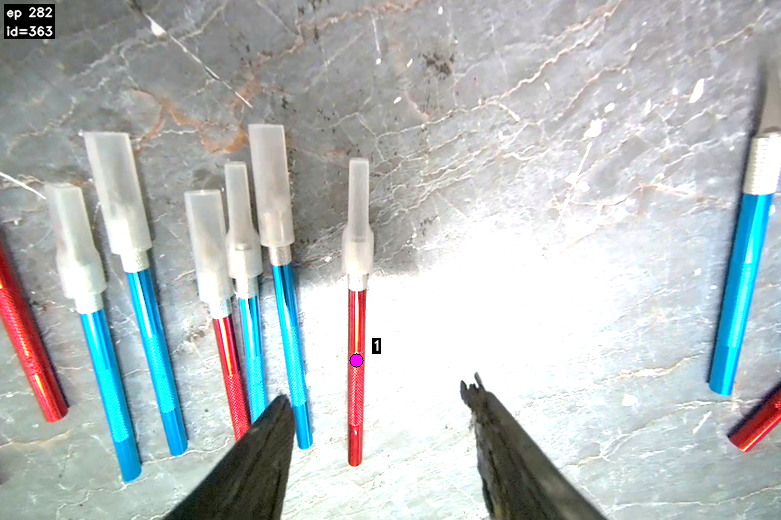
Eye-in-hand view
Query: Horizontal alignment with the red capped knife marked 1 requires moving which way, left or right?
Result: Left
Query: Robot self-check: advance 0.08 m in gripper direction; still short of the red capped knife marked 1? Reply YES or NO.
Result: NO
